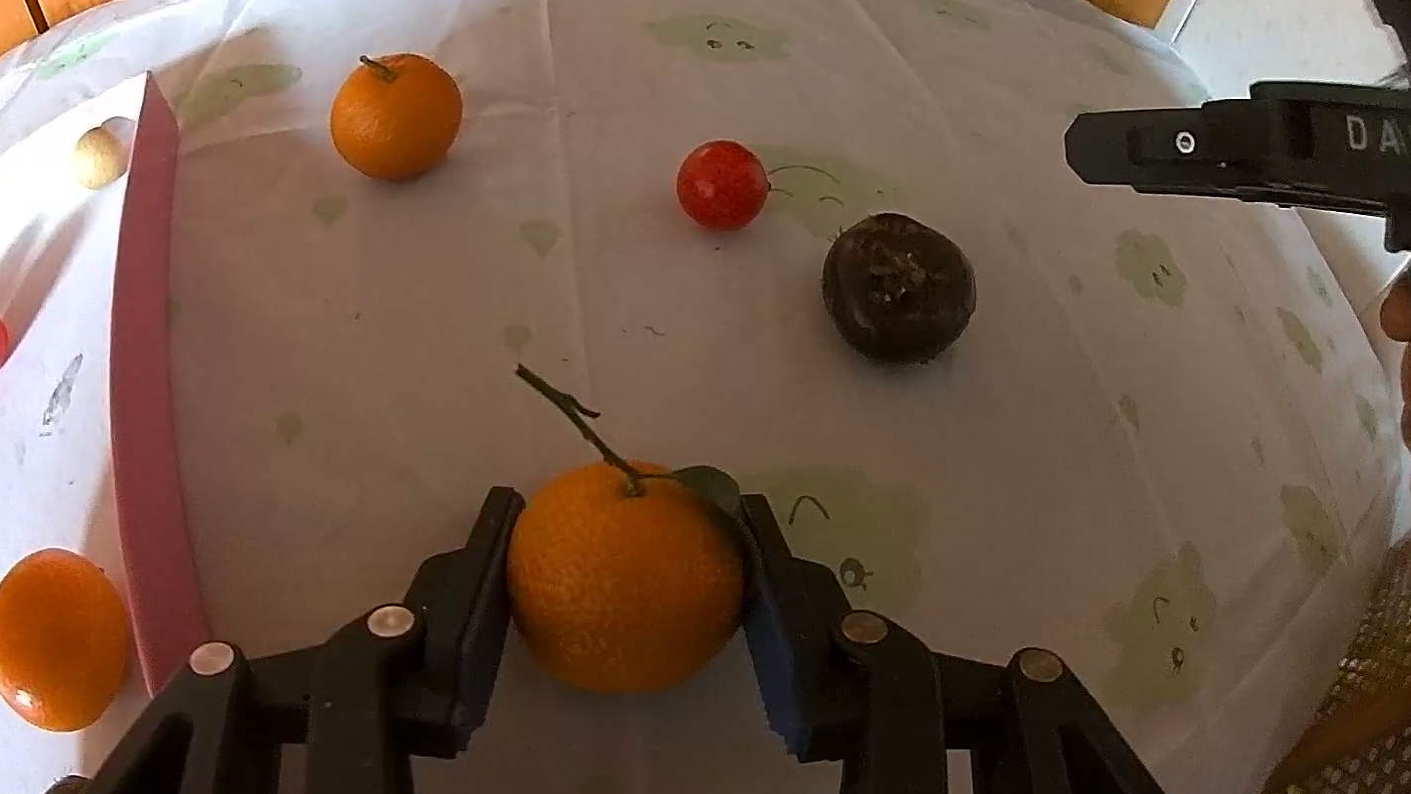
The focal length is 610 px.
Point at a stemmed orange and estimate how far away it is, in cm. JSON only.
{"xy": [626, 584], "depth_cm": 8.2}
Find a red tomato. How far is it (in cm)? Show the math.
Location: (720, 183)
Endpoints: (684, 160), (760, 211)
Apparent size = √((760 − 684)² + (211 − 160)²) = 92 px
Real size ≈ 2.6 cm
Distance from the camera = focal length × real size / apparent size = 610 × 2.6 / 92 = 17.2 cm
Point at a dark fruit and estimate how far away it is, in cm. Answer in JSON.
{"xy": [898, 288], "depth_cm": 14.1}
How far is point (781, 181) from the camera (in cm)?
19.1
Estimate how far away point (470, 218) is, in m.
0.167
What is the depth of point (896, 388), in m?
0.151
